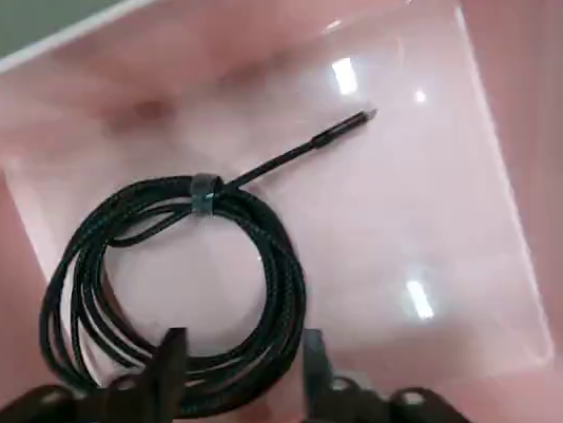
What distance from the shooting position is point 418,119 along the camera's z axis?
230 millimetres

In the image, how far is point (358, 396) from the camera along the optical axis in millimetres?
103

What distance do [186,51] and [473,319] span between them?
0.703ft

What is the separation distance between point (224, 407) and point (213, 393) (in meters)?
0.011

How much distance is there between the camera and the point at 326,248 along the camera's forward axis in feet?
0.813

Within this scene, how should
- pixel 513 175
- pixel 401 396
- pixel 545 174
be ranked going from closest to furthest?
pixel 401 396 < pixel 545 174 < pixel 513 175

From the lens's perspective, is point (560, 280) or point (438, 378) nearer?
point (560, 280)

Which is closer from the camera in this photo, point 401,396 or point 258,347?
point 401,396

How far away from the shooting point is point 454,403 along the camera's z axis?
0.779 ft

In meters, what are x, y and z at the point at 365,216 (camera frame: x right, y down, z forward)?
(0.049, 0.003, 0.242)

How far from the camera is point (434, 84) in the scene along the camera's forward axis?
225 millimetres

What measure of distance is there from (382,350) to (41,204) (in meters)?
0.243

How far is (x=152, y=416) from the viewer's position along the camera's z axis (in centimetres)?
10.9

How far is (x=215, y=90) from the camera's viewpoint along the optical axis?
24.1 cm

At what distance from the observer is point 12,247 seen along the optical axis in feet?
0.867

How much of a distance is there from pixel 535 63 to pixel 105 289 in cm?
27.2

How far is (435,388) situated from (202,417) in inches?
5.80

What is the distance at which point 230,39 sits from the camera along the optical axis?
18.7 centimetres

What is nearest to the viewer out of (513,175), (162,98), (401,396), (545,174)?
(401,396)

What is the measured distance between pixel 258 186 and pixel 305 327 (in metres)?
0.093

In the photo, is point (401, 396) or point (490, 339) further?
point (490, 339)

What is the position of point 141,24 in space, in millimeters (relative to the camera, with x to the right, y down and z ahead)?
(-49, -65, 140)

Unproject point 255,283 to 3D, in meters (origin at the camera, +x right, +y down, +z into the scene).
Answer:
(-0.016, 0.045, 0.257)
